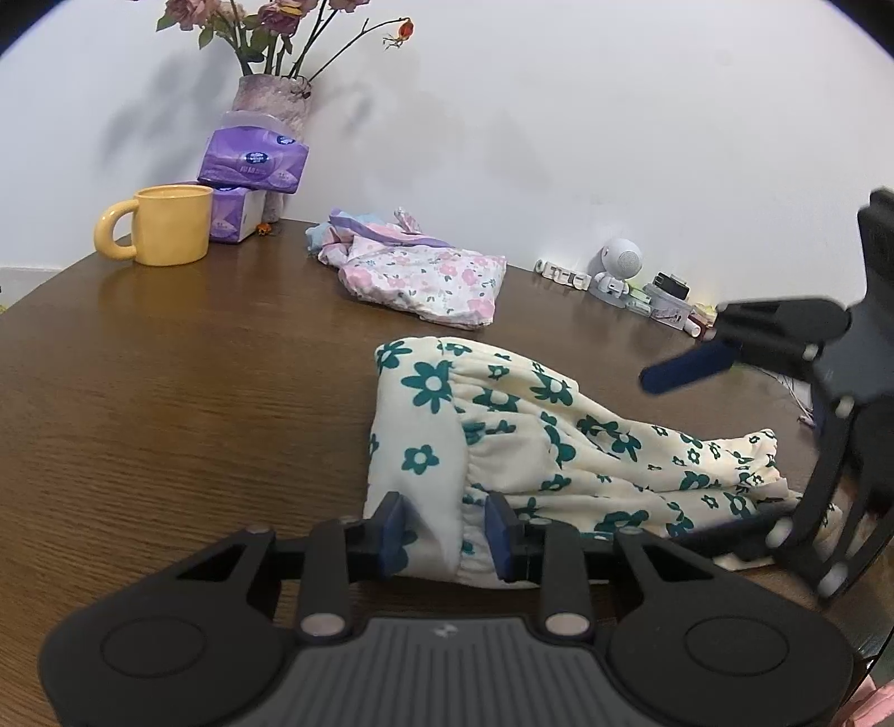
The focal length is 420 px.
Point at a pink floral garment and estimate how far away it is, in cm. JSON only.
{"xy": [448, 286], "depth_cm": 39.0}
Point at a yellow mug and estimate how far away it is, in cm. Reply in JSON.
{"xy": [172, 215], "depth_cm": 32.1}
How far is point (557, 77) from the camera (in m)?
0.559
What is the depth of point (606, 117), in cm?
60.9
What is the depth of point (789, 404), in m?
0.672
